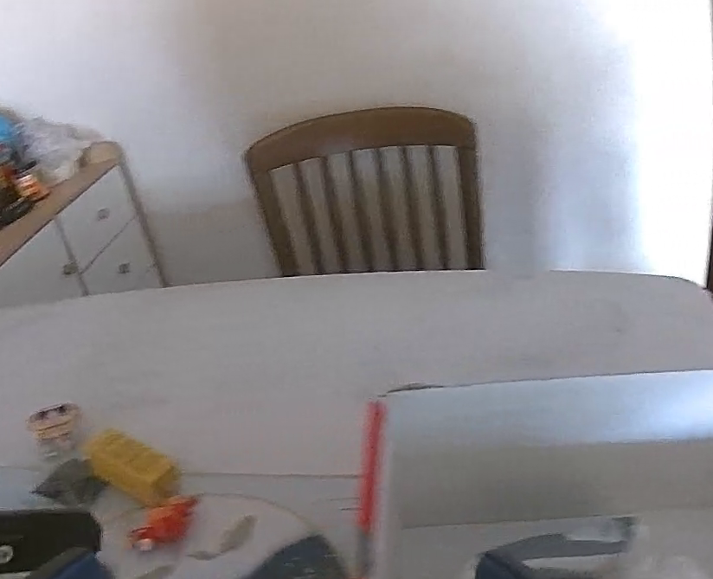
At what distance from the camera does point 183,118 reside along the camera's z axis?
133.4cm

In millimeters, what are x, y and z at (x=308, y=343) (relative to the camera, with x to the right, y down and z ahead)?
(-45, 50, 604)

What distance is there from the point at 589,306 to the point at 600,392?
267 millimetres

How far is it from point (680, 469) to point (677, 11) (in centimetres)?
107.4

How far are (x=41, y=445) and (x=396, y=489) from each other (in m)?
0.33

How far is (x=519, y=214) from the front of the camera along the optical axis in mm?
1347

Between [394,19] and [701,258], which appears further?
[701,258]

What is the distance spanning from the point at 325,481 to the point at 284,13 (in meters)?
1.03

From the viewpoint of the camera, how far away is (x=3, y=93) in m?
1.33

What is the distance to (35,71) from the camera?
51.09 inches

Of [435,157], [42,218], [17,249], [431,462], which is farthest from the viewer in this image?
[435,157]

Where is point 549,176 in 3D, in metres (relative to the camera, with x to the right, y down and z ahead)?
(0.401, -0.244, 1.298)

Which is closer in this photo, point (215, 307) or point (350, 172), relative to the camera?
point (215, 307)

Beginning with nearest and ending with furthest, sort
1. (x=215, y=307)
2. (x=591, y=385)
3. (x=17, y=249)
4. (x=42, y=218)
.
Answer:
(x=591, y=385)
(x=215, y=307)
(x=17, y=249)
(x=42, y=218)

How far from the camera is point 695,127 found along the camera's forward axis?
118.2 centimetres

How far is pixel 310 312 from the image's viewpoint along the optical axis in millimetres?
653

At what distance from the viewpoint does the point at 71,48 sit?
49.80 inches

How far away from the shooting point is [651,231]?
1315 mm

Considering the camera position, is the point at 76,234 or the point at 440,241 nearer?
the point at 76,234

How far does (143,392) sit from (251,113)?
869 millimetres

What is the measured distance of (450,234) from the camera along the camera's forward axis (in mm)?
1312

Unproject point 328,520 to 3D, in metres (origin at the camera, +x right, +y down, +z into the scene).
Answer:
(-0.018, 0.155, 0.415)

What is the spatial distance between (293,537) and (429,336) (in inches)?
9.45
